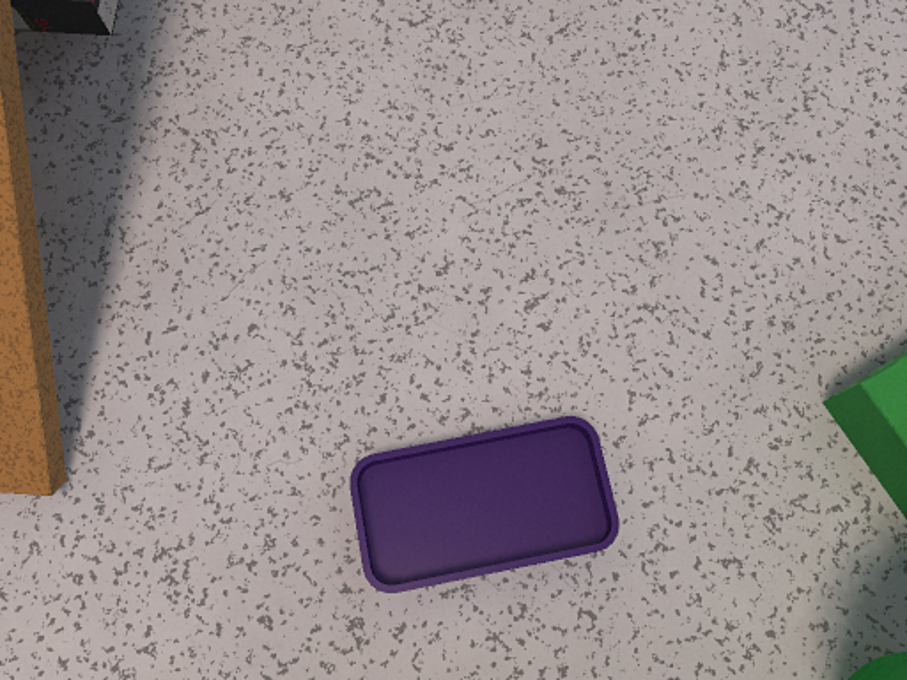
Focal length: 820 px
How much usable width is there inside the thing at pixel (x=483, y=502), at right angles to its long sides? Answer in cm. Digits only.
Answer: 4
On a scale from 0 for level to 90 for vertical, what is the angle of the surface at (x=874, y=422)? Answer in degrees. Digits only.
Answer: 90
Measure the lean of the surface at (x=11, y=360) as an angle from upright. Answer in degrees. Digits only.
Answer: 54
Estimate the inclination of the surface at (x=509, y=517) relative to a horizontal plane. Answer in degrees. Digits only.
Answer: 0
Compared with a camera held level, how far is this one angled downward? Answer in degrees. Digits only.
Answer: 74
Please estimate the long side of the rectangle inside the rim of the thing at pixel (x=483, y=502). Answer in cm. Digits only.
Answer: 7
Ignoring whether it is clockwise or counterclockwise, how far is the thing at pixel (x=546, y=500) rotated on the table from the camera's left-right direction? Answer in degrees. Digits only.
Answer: 11
